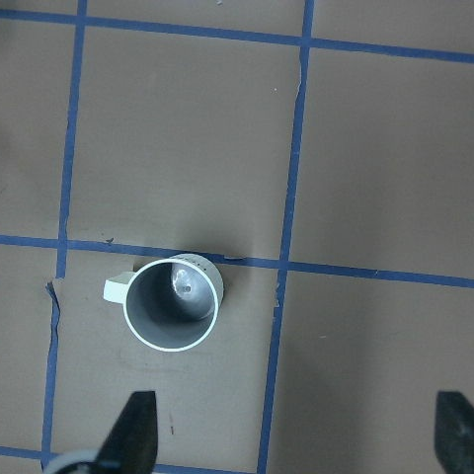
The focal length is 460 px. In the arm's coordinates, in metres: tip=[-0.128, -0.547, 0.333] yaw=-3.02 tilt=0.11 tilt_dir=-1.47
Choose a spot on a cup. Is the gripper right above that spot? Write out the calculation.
Cup: pixel (170, 298)
Going straight down, the gripper lands at: (271, 292)
Error right in the picture ≈ -0.110 m
Error up in the picture ≈ -0.005 m
Picture right, in the arm's axes = (cos(yaw), sin(yaw)) = (cos(-3.02), sin(-3.02)) = (-0.993, -0.121)
Picture up, in the arm's axes = (-sin(yaw), cos(yaw)) = (0.121, -0.993)
Move = error right × picture right + error up × picture up = -0.110 × (-0.993, -0.121) + (-0.005) × (0.121, -0.993) = (0.109, 0.018) m
Goal = tip + move = (-0.128, -0.547) + (0.109, 0.018) = (-0.019, -0.529) m
Distance to move = √(0.109² + 0.018²) = 0.110 m
Lined up (within 0.02 m)? 0.110 ≥ 0.02, so no
